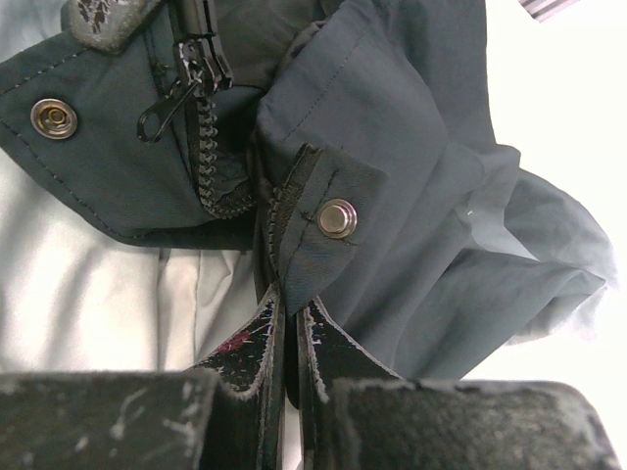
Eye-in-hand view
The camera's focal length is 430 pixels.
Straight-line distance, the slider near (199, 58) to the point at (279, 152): 46 millimeters.
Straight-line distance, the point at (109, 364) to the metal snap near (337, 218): 96 millimeters.
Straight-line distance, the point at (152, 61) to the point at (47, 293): 84 millimeters.
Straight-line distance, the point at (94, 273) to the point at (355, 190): 96 millimeters.
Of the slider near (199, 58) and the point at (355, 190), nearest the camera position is the slider near (199, 58).
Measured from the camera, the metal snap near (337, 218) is 110 millimeters away.
